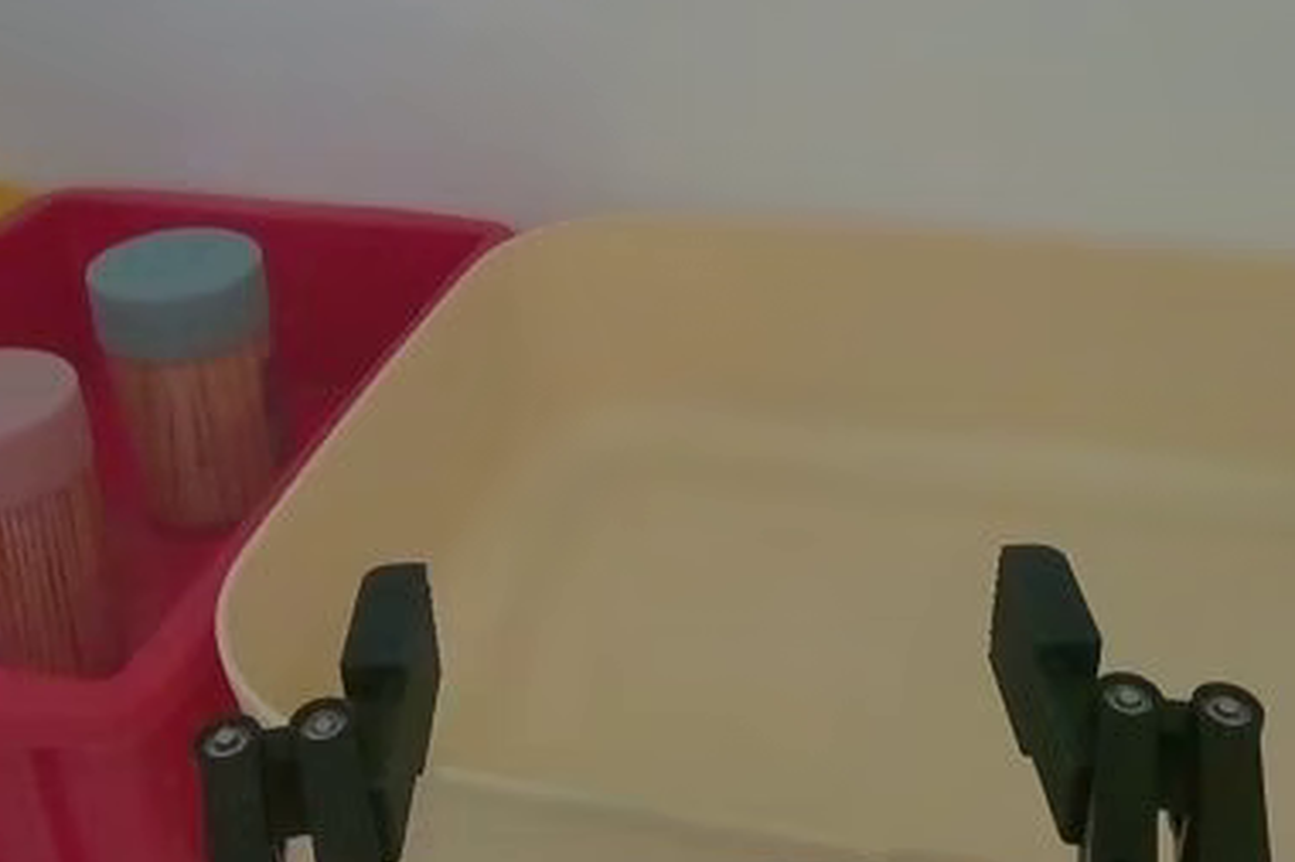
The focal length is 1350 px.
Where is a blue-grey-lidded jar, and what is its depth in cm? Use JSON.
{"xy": [178, 294], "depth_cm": 36.7}
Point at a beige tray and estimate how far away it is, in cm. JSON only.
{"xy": [707, 471], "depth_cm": 39.7}
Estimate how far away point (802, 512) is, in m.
0.375
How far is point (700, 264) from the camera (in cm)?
39.2
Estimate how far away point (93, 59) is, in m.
0.460
